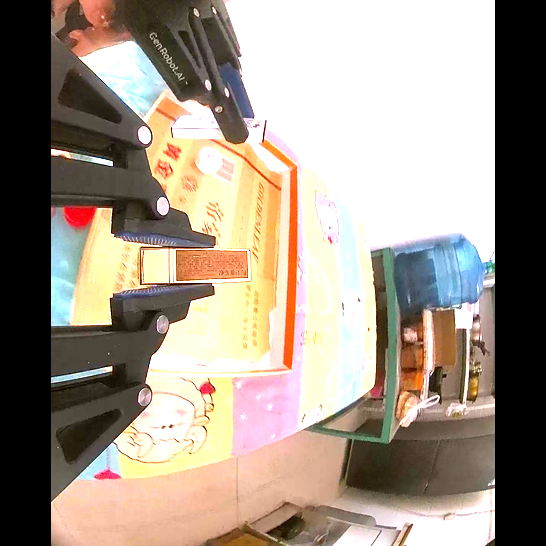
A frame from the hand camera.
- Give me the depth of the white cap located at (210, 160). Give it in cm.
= 23.2
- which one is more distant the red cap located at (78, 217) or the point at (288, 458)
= point at (288, 458)
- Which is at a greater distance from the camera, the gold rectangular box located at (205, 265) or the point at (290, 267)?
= point at (290, 267)
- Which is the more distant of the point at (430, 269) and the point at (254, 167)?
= point at (430, 269)
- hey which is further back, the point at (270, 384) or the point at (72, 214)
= point at (270, 384)
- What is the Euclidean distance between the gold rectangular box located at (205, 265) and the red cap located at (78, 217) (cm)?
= 12.1
